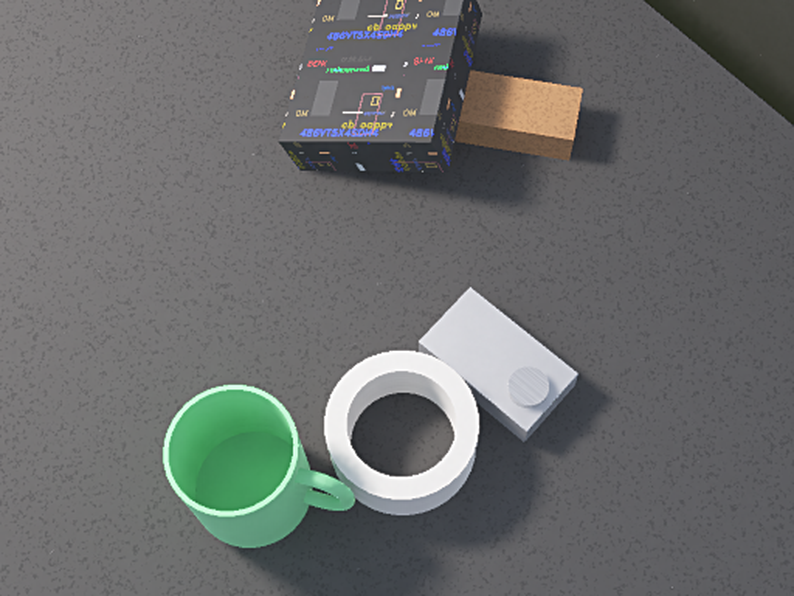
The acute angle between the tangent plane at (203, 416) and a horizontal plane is 90°.
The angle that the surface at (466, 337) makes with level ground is 0°.
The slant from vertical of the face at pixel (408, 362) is 89°.
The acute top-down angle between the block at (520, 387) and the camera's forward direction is 44°.
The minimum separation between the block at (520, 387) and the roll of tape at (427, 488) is 0.005 m.
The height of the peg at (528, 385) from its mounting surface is 0.007 m.
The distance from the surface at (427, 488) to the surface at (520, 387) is 0.101 m.
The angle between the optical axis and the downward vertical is 23°.
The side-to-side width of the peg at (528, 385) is 0.029 m.
